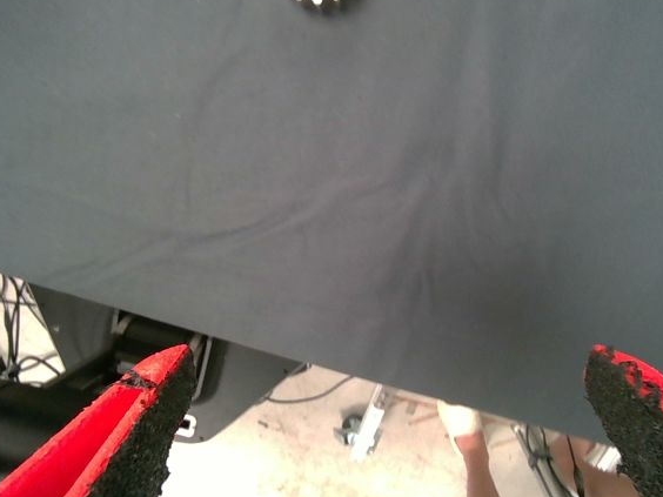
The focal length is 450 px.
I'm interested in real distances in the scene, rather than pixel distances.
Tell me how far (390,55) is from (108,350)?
774 mm

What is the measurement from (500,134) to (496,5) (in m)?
0.07

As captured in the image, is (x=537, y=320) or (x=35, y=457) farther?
(x=537, y=320)

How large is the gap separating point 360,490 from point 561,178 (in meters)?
1.40

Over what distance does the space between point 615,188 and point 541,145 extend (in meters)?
0.06

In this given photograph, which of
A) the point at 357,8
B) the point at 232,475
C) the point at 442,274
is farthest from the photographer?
the point at 232,475

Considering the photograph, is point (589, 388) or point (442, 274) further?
point (442, 274)

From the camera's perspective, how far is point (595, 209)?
28.4 centimetres

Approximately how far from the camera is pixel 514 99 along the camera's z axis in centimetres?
26.8

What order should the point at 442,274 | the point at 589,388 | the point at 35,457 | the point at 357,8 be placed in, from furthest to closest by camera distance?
1. the point at 442,274
2. the point at 357,8
3. the point at 589,388
4. the point at 35,457

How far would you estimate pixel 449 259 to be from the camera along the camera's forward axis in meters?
0.30

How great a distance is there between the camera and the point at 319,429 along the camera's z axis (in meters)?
1.37

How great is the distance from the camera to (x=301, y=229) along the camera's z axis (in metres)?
0.30

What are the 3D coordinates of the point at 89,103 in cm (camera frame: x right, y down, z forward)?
(-15.1, -9.1, 28.7)

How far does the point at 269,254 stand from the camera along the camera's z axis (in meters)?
0.31

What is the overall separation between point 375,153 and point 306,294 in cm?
10.7

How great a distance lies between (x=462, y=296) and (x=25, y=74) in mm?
314

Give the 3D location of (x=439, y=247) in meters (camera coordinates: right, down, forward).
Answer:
(0.072, -0.001, 0.299)

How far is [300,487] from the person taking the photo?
1.43 meters

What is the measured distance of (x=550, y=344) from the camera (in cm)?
31.3

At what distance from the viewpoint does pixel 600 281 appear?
0.30m

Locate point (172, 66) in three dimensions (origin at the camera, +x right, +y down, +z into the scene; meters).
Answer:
(-0.097, -0.111, 0.277)

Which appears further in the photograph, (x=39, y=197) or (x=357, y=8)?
(x=39, y=197)
